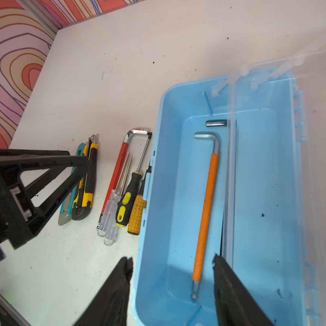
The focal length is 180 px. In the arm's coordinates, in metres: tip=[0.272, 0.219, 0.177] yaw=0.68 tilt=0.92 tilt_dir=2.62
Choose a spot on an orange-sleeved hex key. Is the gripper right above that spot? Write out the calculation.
Orange-sleeved hex key: pixel (205, 214)
Going straight down, the gripper lands at: (220, 248)
Gap right in the image ≈ -0.013 m
Gap up in the image ≈ 0.039 m
Image right, in the arm's axes = (cos(yaw), sin(yaw)) = (cos(0.68), sin(0.68)) = (0.778, 0.629)
Image up, in the arm's axes = (-sin(yaw), cos(yaw)) = (-0.629, 0.778)
Move = gap right × image right + gap up × image up = -0.013 × (0.778, 0.629) + 0.039 × (-0.629, 0.778) = (-0.035, 0.022) m
Target = tip + move = (0.272, 0.219) + (-0.035, 0.022) = (0.237, 0.241) m
Distance to move = √((-0.035)² + 0.022²) = 0.041 m
Lined up (within 0.02 m)? 0.041 ≥ 0.02, so no
